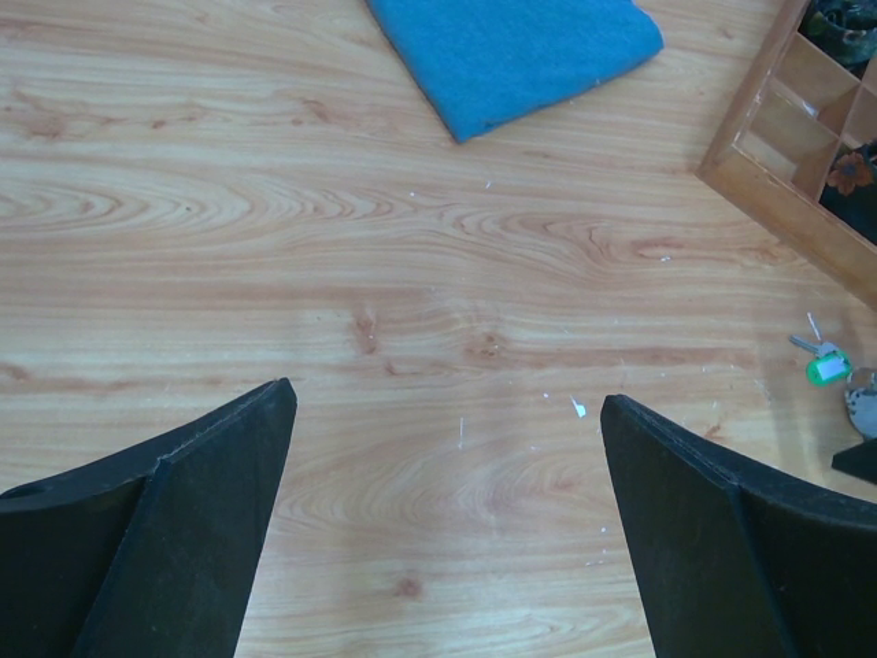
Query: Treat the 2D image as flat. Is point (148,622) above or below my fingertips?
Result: Below.
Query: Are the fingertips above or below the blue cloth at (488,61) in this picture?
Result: Below.
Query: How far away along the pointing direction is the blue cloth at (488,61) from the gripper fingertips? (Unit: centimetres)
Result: About 38.1 cm.
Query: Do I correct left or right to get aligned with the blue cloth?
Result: Right.
